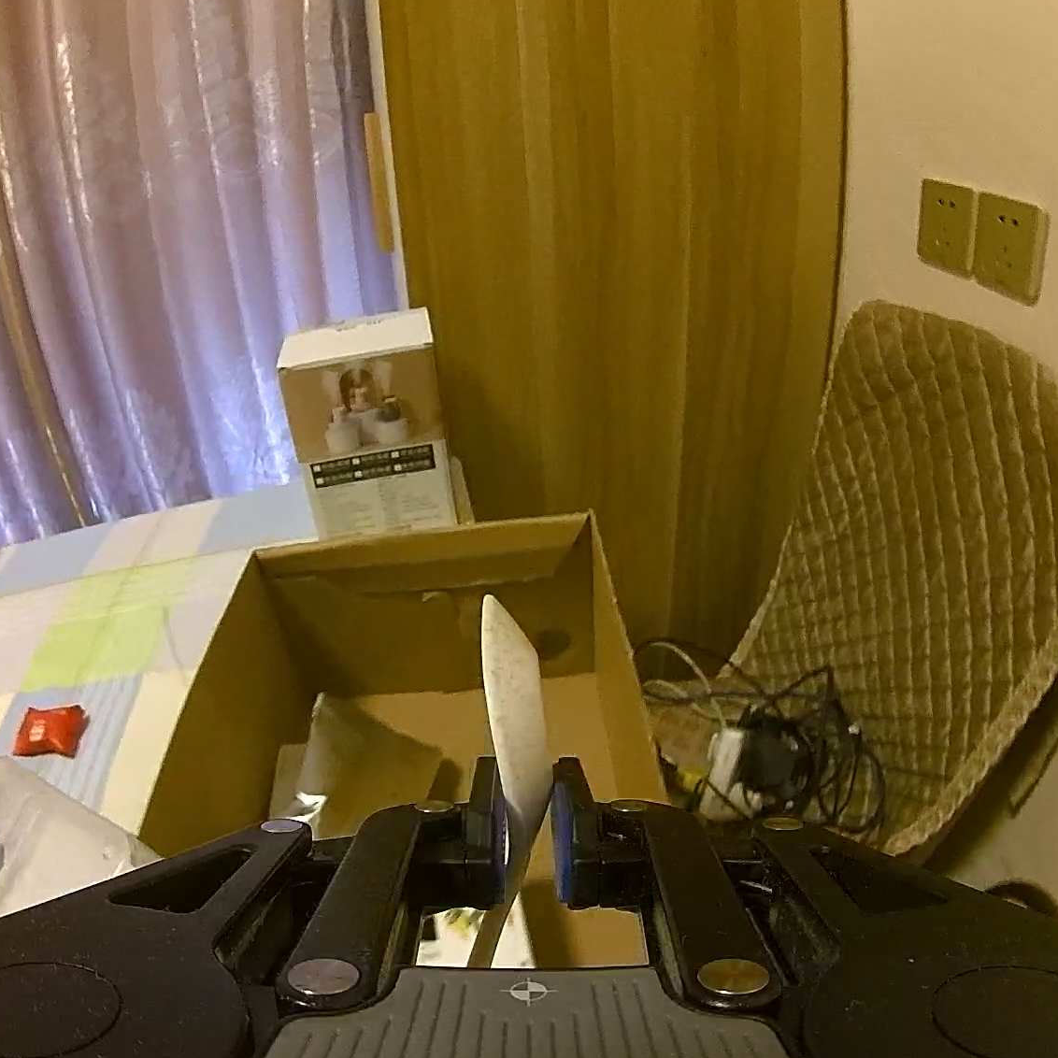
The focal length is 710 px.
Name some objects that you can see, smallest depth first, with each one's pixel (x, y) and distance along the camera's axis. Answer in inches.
cardboard box: [390, 626], 17.7 in
beige wall socket: [1008, 254], 17.9 in
red candy packet: [58, 730], 18.0 in
beige wall socket: [948, 211], 20.1 in
cardboard box: [361, 400], 22.0 in
black power adapter: [775, 763], 29.9 in

